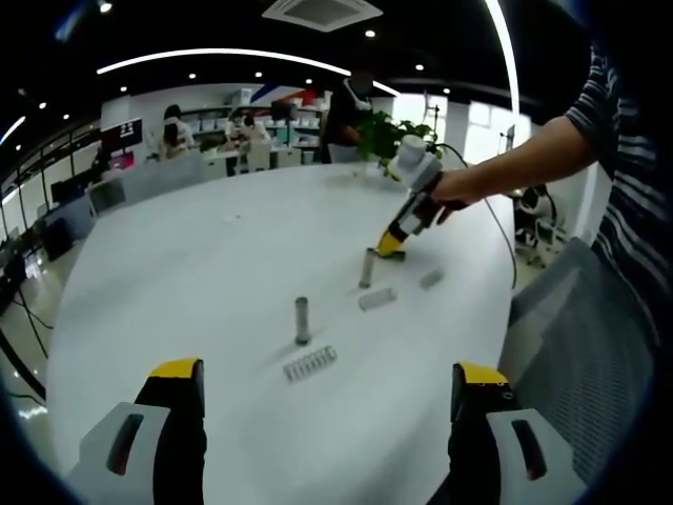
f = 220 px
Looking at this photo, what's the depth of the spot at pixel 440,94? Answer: 312.4 centimetres
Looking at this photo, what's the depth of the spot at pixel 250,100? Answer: 385.3 centimetres
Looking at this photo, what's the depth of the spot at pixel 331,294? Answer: 29.8 centimetres
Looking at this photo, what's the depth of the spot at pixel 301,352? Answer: 21.4 centimetres
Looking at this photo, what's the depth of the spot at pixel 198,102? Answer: 320.4 centimetres
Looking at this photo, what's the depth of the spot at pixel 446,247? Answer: 43.8 centimetres
